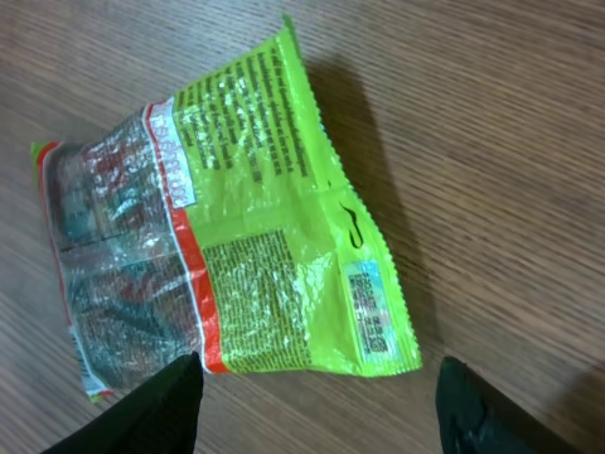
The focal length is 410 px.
Query: What's the camera depth reading for the spot at pixel <27, 331> (mm)? Digits only.
Result: 251
Query: How far back from the lens is the spot at pixel <429, 283> (mm)? Digits only.
Result: 168
Query: Of the two, the spot at pixel <543, 376> and the spot at pixel <67, 86>, which one is farther back?
Result: spot at pixel <67, 86>
Query: From where this photo was taken, how far away is the spot at pixel <46, 283> (mm)? Digits only.
Result: 242
Query: I need the actual distance from the spot at pixel <46, 283> to the spot at pixel <241, 317>, not the on-screen one. Give it in mm. Digits only.
Result: 142
Query: how far the spot at pixel <27, 331> from the spot at pixel <543, 376>
Give it in mm. Digits only.
Result: 277
Query: How far is the spot at pixel <238, 162> from where the picture was taken (mm)? Digits only.
Result: 164
Query: At what distance from the camera does the spot at pixel <241, 317> appear (mm)? Digits only.
Result: 172
